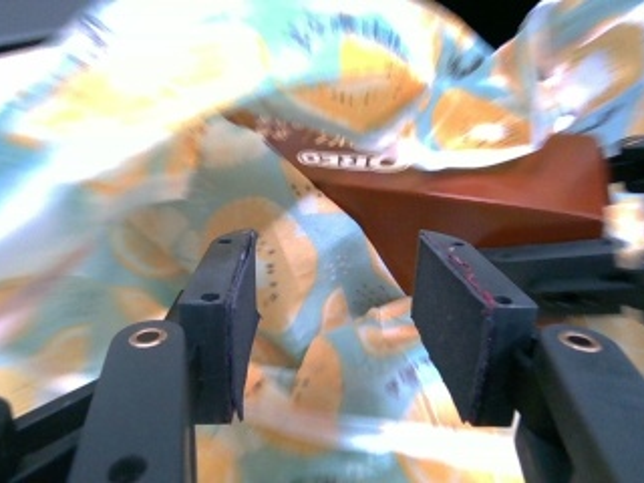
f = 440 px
Q: How far is pixel <488, 367> from me, looking through this camera? (Unit: millimetres)
A: roughly 75 mm
Q: Guess how far the box at <471, 202> is from the lens. (Unit: millimetres)
A: roughly 147 mm
Q: I need the depth offset of pixel <266, 296> relative to pixel <457, 333>, please. (Unit: millimetres)
A: roughly 62 mm
Q: How distant is the box at <471, 202> from pixel <512, 248>? (Unit: millimetres)
A: roughly 19 mm
Q: Work out how far pixel <286, 168> is from the camera's viewpoint. (Unit: millimetres)
A: roughly 147 mm
Q: is pixel <449, 292> further away than 51 mm from cam
(yes/no)
A: yes
Q: hey which is further back, pixel <512, 248> or pixel <540, 407>
A: pixel <512, 248>
